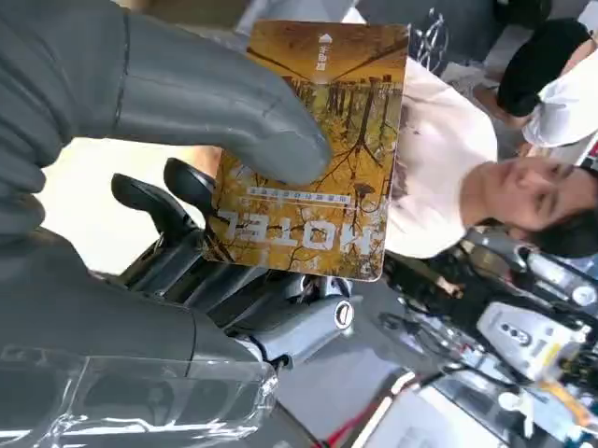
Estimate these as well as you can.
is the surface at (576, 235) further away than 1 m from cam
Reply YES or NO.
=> NO
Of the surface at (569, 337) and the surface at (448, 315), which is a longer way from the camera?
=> The surface at (448, 315)
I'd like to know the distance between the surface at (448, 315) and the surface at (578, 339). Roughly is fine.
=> 0.5 m
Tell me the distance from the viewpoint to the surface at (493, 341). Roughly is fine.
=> 1.6 m
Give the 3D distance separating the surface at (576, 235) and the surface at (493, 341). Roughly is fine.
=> 1.1 m
